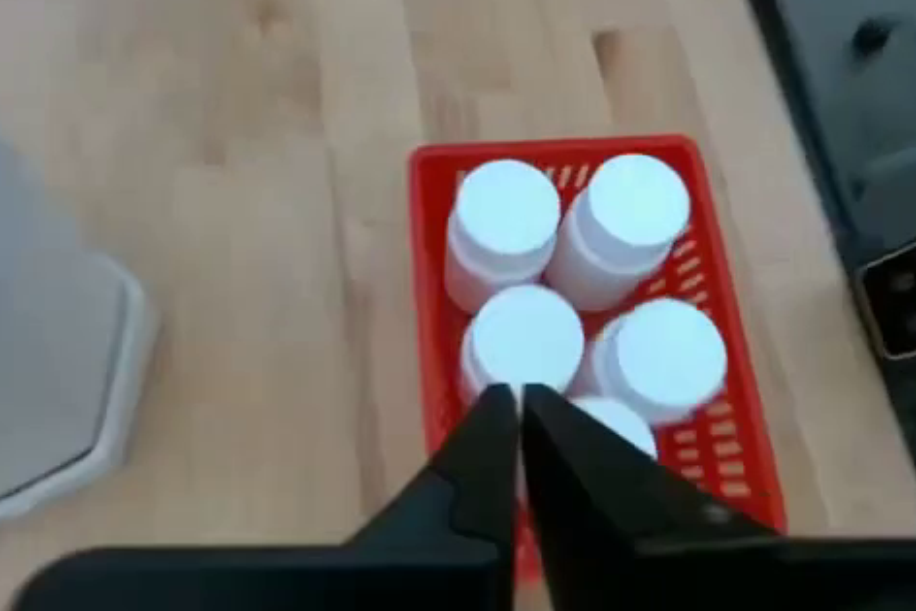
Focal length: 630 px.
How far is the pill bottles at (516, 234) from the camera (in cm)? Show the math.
Physical span ≈ 3.8 cm
Edges: (447, 234), (556, 234)
Span in the image = 556 - 447 = 109 px
Depth = focal length × physical span / span in the image = 630 × 3.8 / 109 = 22.0 cm
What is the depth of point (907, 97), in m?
1.33
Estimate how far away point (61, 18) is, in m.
0.32
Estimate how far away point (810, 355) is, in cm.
28.0
